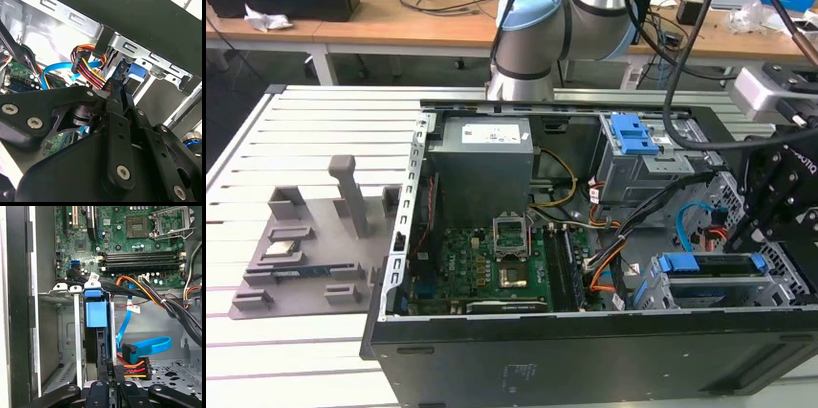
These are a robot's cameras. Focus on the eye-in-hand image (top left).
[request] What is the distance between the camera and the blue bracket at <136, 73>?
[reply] 158 mm
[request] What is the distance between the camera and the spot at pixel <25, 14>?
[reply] 224 mm
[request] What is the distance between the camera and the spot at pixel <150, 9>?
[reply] 116 mm
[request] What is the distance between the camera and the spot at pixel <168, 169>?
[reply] 74 mm
